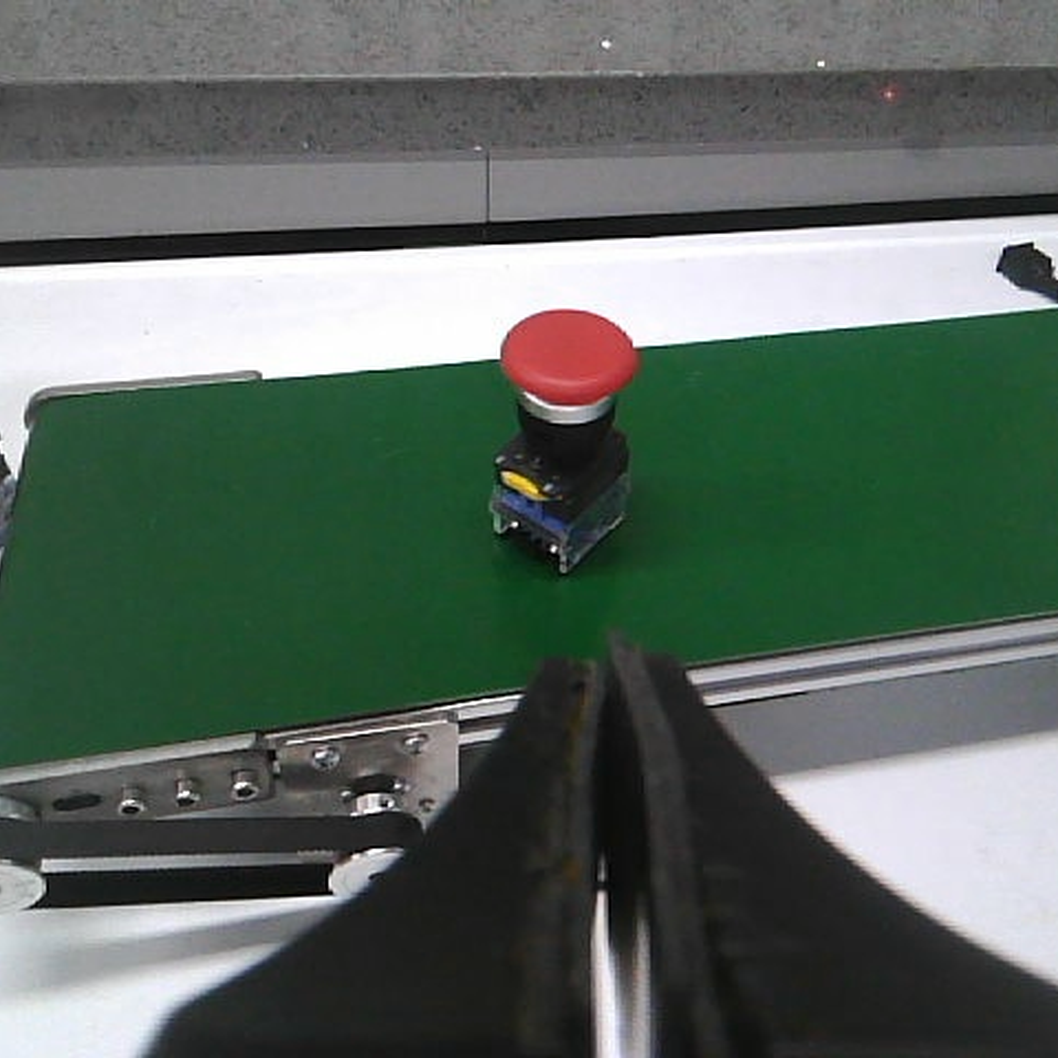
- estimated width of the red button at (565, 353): 3.8 cm.
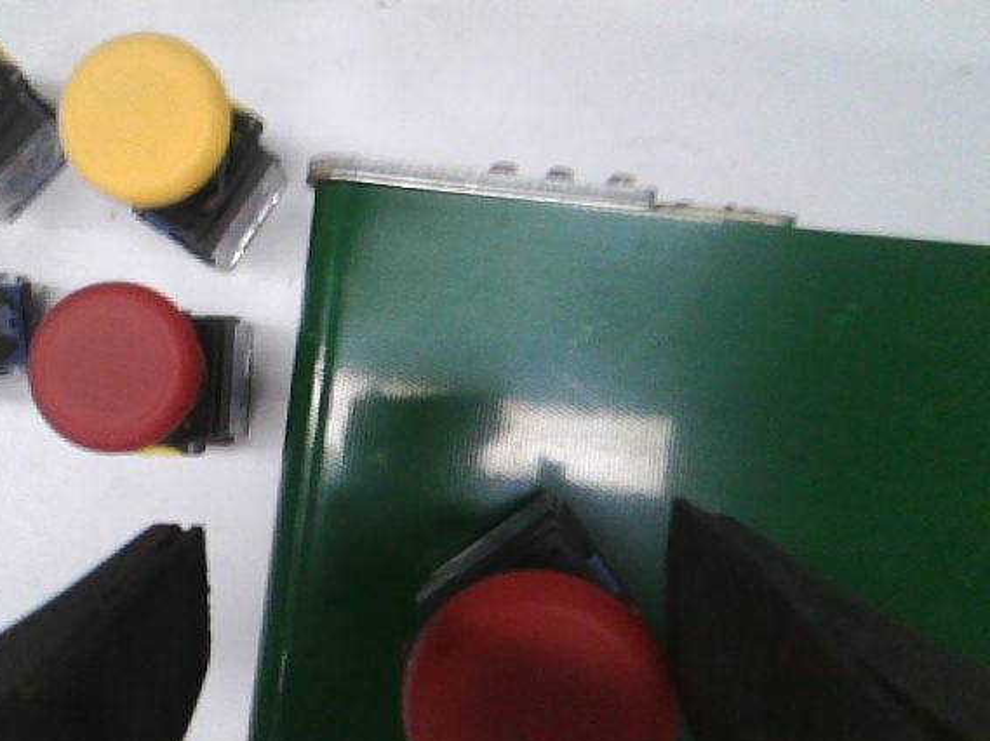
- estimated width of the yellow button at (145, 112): 3.8 cm.
